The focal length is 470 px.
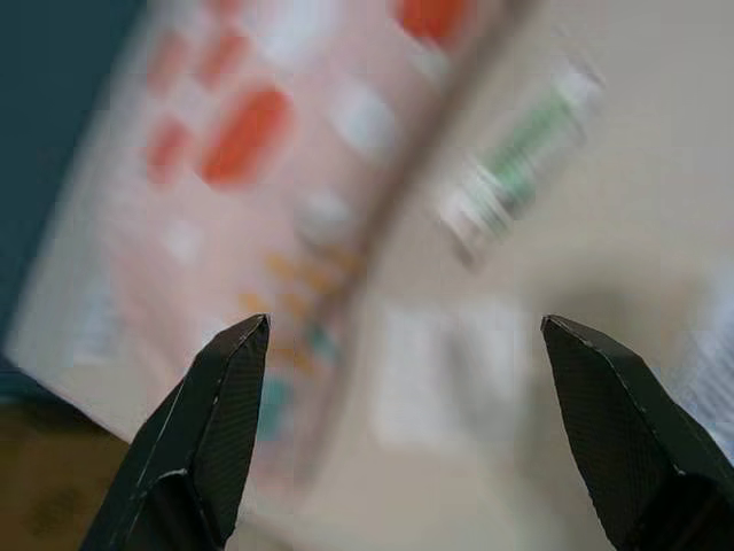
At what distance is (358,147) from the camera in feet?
0.942

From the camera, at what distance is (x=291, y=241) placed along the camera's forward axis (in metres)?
0.278

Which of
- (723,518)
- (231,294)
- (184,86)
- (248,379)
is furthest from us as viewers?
(184,86)

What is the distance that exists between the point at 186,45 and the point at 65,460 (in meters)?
0.813

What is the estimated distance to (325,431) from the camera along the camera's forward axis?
31.3 centimetres

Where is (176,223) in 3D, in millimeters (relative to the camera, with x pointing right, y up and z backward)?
(-122, 28, -294)

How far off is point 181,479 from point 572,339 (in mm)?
78

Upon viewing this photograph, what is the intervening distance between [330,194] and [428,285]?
9.6cm

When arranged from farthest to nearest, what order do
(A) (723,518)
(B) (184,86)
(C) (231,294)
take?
(B) (184,86), (C) (231,294), (A) (723,518)

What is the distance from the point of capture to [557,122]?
32.3cm

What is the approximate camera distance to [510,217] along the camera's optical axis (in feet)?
1.028

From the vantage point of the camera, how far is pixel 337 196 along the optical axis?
0.941 ft

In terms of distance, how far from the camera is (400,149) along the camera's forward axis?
0.309m

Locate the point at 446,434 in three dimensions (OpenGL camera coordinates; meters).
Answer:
(0.049, -0.103, -0.284)

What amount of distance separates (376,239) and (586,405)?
261 mm

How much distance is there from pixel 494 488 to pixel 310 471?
0.122 m

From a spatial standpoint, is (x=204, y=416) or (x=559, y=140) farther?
(x=559, y=140)

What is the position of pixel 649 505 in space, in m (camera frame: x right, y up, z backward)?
(0.043, -0.036, -0.070)

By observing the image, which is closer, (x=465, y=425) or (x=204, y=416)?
(x=204, y=416)

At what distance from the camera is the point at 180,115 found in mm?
326

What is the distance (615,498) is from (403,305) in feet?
0.826

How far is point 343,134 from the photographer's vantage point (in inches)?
11.16

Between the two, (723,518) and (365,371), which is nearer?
(723,518)
